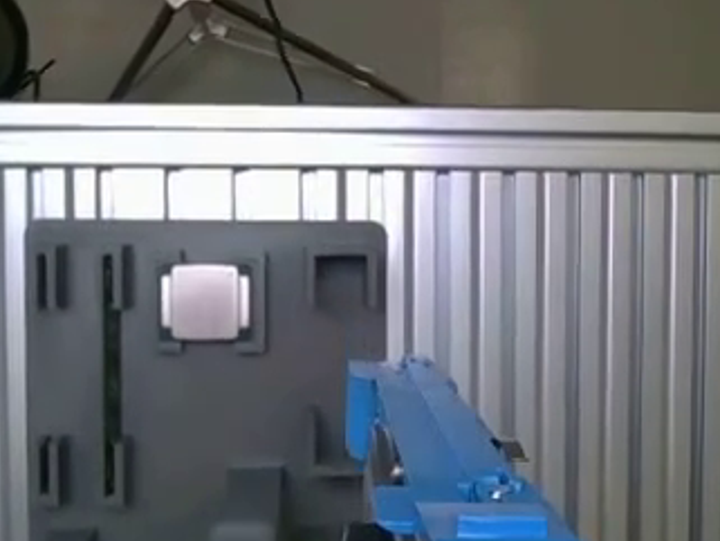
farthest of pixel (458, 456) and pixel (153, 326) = Pixel (153, 326)
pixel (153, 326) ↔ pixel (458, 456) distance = 36.4 cm
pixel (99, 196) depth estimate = 51.3 cm
